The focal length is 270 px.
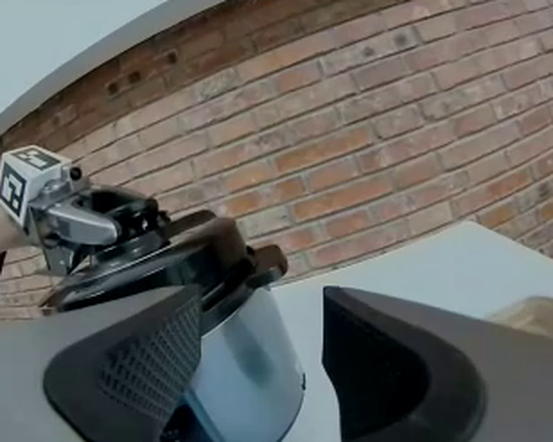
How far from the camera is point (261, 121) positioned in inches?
22.99

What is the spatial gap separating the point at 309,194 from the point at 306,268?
177mm

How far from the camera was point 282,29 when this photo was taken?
0.524m

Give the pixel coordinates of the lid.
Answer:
[173,252]

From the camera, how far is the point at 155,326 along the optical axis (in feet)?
0.270

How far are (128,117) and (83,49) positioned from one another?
8.23 inches

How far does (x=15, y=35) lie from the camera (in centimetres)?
44.4

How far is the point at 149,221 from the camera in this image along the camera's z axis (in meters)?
0.295

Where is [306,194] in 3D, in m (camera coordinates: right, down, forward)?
(0.068, -0.058, 0.615)

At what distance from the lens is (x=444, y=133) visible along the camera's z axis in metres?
0.549

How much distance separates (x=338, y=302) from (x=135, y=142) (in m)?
0.688

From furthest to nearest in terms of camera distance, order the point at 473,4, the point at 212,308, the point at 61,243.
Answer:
1. the point at 473,4
2. the point at 61,243
3. the point at 212,308

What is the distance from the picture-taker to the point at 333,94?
21.76 inches

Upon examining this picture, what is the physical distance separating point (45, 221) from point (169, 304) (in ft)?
0.883

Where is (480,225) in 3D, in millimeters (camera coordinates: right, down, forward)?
(493, 31, 590)

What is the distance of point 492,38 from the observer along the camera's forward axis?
0.473m

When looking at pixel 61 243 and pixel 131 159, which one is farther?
pixel 131 159

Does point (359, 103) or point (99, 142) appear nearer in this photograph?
point (359, 103)
